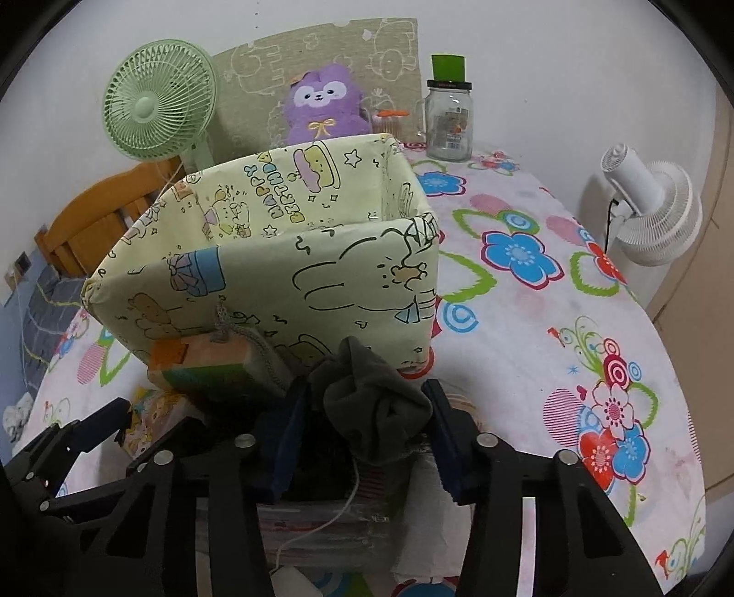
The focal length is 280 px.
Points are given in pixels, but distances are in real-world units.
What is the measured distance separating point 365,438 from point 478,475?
0.047 metres

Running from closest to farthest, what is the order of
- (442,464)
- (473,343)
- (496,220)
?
1. (442,464)
2. (473,343)
3. (496,220)

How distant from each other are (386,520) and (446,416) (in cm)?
5.5

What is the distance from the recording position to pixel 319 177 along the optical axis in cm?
21.0

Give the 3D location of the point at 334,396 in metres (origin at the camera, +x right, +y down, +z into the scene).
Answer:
(-0.012, 0.032, 0.105)

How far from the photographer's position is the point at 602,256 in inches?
8.60

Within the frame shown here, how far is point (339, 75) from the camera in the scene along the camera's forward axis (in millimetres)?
368

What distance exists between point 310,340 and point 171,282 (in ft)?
0.235

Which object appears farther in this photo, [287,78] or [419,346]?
[287,78]

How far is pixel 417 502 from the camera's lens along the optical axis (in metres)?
0.102

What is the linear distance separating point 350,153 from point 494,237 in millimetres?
154

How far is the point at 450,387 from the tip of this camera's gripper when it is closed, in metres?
0.055

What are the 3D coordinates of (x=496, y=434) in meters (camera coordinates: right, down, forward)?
(0.071, 0.065, 0.132)

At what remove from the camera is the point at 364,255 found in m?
0.097

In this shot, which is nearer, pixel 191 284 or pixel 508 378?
pixel 191 284

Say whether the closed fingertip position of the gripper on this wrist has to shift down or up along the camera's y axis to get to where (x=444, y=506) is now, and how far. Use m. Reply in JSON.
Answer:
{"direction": "down", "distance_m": 0.046}

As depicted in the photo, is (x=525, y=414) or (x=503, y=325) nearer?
(x=525, y=414)

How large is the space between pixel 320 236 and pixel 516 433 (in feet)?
0.457

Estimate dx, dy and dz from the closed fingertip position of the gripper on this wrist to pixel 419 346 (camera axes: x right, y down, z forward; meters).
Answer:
(0.027, -0.020, 0.012)

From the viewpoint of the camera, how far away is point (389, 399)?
0.325 ft

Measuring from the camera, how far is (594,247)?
22.9 cm

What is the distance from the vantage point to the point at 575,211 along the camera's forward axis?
568 millimetres

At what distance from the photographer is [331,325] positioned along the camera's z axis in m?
0.126

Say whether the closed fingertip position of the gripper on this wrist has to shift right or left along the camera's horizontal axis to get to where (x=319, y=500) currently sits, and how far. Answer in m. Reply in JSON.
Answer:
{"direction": "left", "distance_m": 0.020}

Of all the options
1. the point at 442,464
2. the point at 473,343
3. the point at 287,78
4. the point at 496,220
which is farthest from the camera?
the point at 287,78

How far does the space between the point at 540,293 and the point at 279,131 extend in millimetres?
567

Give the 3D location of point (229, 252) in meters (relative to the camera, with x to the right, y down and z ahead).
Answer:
(-0.050, -0.023, 0.095)
